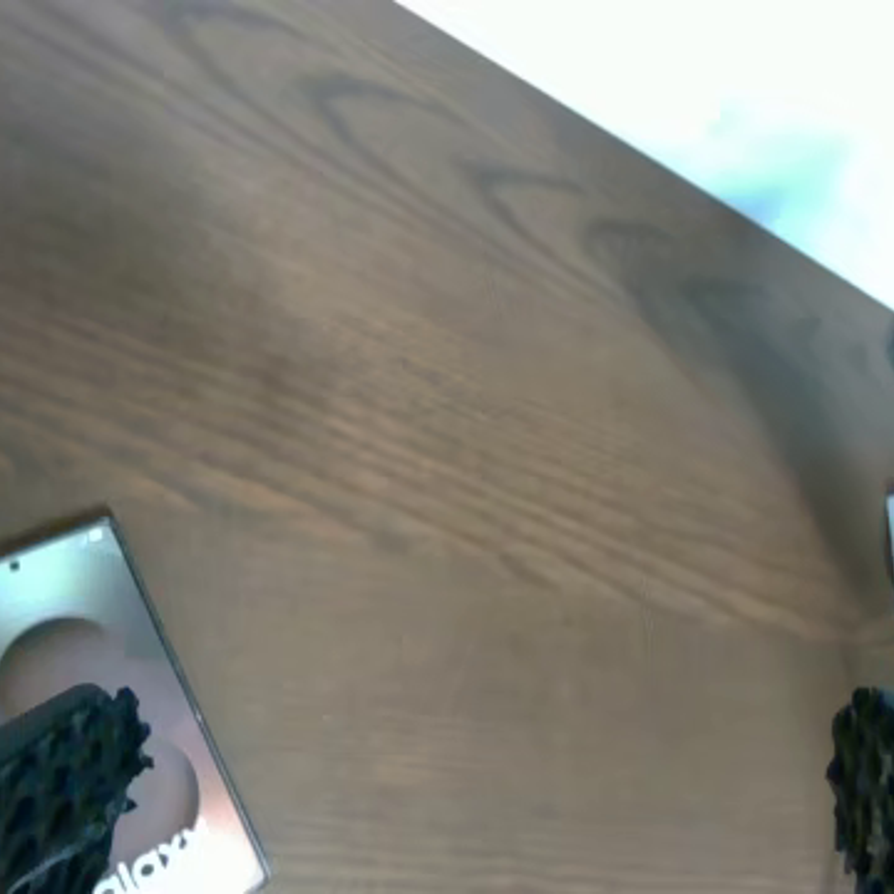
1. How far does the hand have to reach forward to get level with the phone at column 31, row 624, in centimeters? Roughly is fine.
17 centimeters
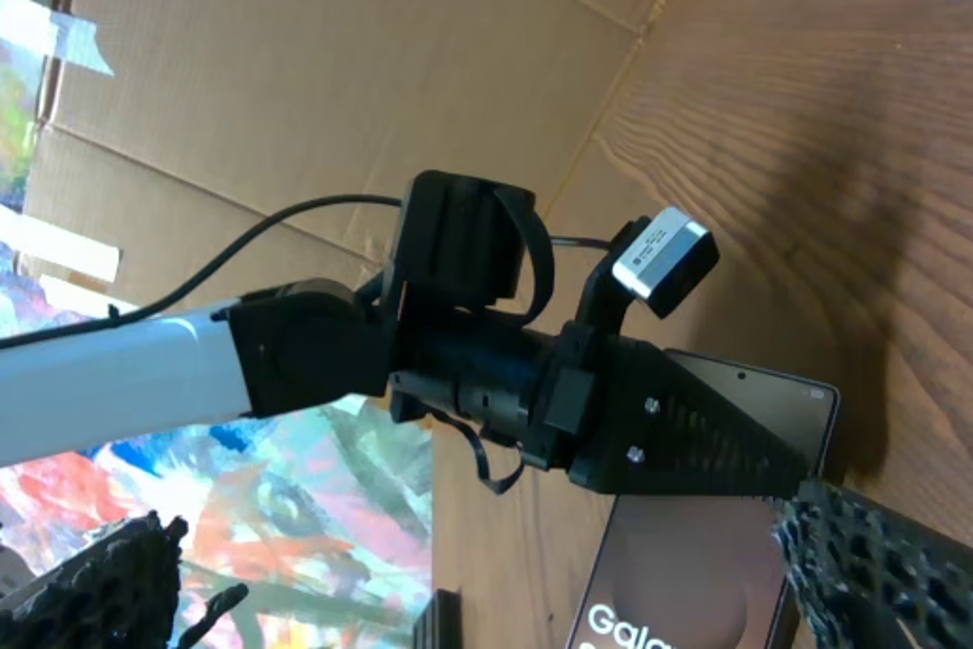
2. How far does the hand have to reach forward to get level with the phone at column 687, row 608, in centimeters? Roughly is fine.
12 centimeters
